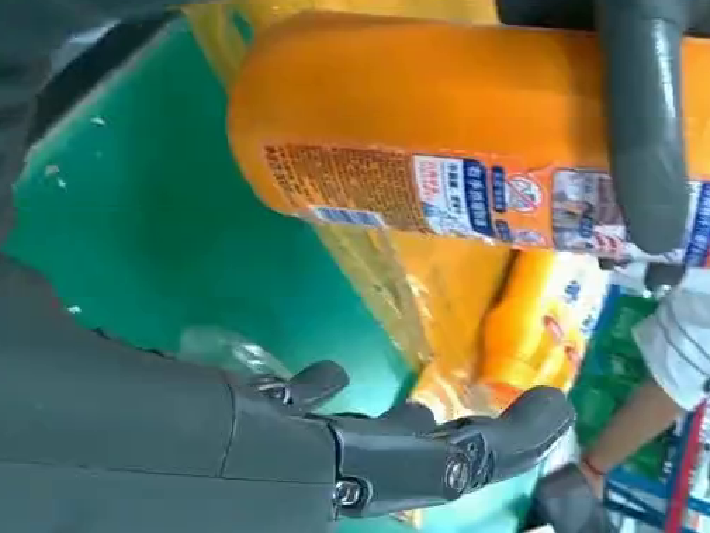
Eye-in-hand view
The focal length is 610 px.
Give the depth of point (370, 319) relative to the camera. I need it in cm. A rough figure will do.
45 cm
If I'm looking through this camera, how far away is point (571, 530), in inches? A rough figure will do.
34 in
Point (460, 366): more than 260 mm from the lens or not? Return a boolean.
true
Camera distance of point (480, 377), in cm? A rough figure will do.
52 cm
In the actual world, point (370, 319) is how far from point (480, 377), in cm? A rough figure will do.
13 cm
